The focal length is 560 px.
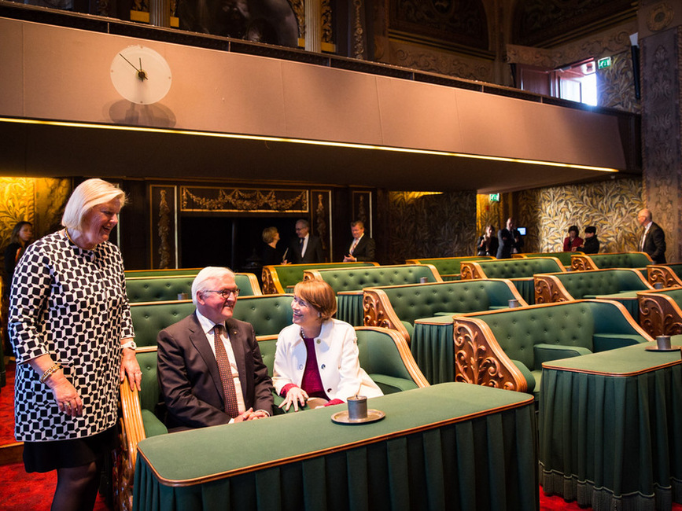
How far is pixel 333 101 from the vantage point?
686 centimetres

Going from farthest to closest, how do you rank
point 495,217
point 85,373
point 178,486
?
point 495,217, point 85,373, point 178,486

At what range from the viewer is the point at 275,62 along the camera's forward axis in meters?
6.50

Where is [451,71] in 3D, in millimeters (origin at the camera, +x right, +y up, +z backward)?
(2495, 4154, -12654)

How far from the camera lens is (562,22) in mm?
12820

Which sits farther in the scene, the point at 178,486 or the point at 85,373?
the point at 85,373

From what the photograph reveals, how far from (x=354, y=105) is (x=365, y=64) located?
0.67 metres

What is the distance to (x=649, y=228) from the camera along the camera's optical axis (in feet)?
26.5

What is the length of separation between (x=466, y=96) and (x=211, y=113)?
12.9 feet

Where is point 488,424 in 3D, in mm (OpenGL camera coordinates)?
(414, -478, -1587)

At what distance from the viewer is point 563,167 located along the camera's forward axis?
9750 millimetres

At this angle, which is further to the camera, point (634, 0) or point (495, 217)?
point (495, 217)

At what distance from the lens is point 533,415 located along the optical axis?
68.1 inches

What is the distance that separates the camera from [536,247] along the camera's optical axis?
536 inches

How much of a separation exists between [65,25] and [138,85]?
860 millimetres

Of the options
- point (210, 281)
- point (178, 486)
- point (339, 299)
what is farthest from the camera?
point (339, 299)

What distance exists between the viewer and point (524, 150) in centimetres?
872

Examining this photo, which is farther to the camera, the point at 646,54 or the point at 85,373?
the point at 646,54

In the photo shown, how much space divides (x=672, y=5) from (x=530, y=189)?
4561 millimetres

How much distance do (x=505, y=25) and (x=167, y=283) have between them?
1160cm

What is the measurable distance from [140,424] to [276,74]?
17.2ft

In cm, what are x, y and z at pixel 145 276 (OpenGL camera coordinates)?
(-219, -23, -621)

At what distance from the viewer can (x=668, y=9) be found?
10.3 metres
